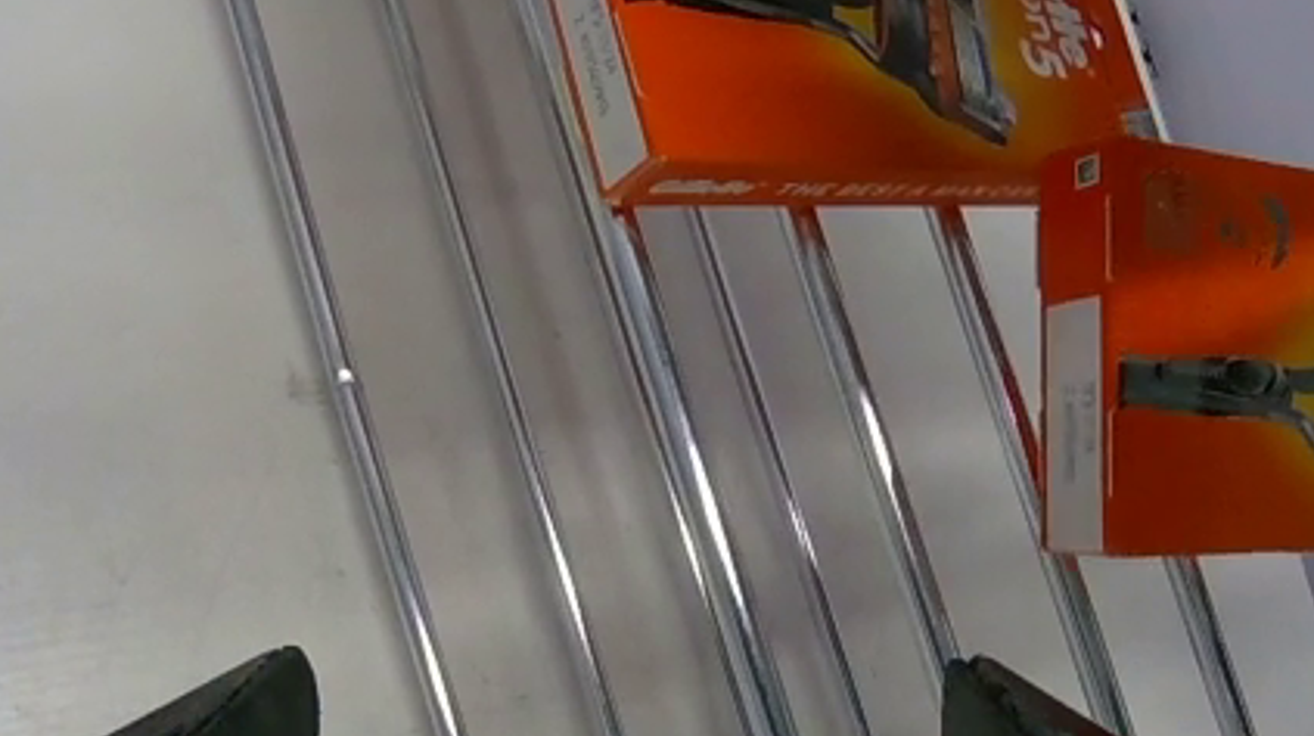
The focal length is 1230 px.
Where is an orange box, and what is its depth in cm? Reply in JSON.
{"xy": [1272, 358], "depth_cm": 31.0}
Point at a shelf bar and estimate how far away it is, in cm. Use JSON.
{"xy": [256, 57], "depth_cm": 43.2}
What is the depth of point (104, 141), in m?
0.406
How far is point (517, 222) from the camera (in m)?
0.493
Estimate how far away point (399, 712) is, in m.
0.420
